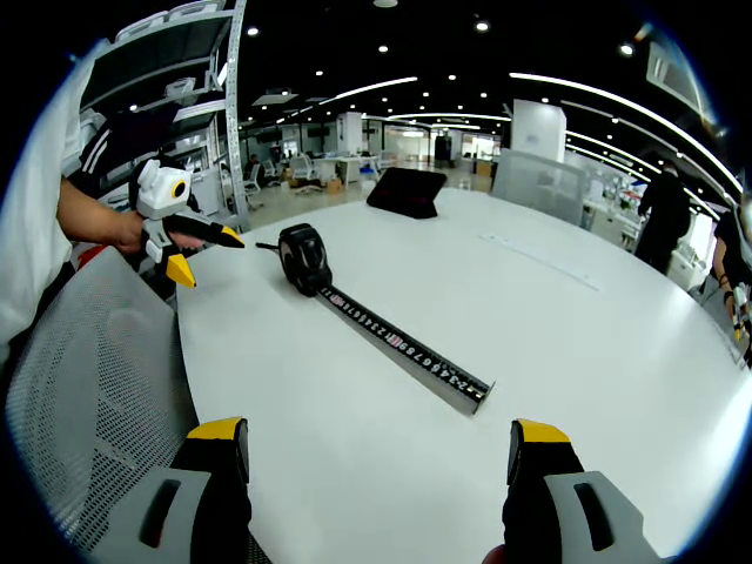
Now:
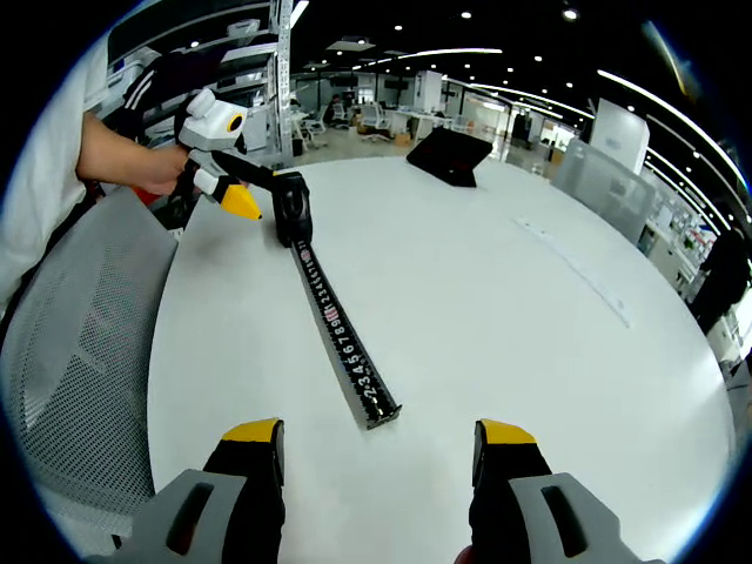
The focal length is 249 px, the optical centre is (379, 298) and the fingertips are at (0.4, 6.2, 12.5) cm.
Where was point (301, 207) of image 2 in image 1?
[321, 256]
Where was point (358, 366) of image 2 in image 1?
[443, 370]
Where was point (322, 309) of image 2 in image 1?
[384, 339]
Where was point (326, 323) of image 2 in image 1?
[395, 349]
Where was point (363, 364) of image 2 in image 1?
[446, 368]
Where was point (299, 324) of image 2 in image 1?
[363, 358]
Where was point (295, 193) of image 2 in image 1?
[315, 242]
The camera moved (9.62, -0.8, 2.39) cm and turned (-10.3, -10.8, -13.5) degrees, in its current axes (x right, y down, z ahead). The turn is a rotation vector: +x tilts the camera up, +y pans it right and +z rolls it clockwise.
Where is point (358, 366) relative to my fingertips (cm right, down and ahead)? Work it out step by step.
Same point in image 1: (443, 370)
Lens distortion: small
Without the rotation = (443, 370) rotated by (10.3, 10.8, 13.5) degrees = (478, 345)
Parallax in x = 478 - 358 = 120 px
Pixels from centre = 478 - 379 = 99 px
Depth = (focal length * move right - pixels from centre * move ahead) / parallax = (249 * 9.62 - 99 * 2.39) / 120 = (2395.38 - 236.61) / 120 = 2158.77 / 120 = 18.0 cm
Right of the camera = (x - centre x) * depth / focal length = (358 - 379) * 18.0 / 249 = -1.5 cm
Down from the camera = (y - centre y) * depth / focal length = (366 - 298) * 18.0 / 249 = 4.9 cm
From the fingertips = (right, down, depth) - fingertips = (-1.5, 4.9, 18.0) - (0.4, 6.2, 12.5) = (-1.9, -1.3, 5.5) cm
Between the fingers? no
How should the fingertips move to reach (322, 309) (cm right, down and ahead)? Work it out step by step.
Same point in image 1: (384, 339)
Lens distortion: small
Without the rotation = (384, 339) rotated by (10.3, 10.8, 13.5) degrees = (426, 300)
Parallax in x = 426 - 322 = 104 px
Pixels from centre = 426 - 379 = 47 px
Depth = (focal length * move right - pixels from centre * move ahead) / parallax = (249 * 9.62 - 47 * 2.39) / 104 = (2395.38 - 112.33) / 104 = 2283.05 / 104 = 22.0 cm
Right of the camera = (x - centre x) * depth / focal length = (322 - 379) * 22.0 / 249 = -5.0 cm
Down from the camera = (y - centre y) * depth / focal length = (309 - 298) * 22.0 / 249 = 1.0 cm
From the fingertips = (right, down, depth) - fingertips = (-5.0, 1.0, 22.0) - (0.4, 6.2, 12.5) = (-5.4, -5.2, 9.5) cm
Between the fingers? no
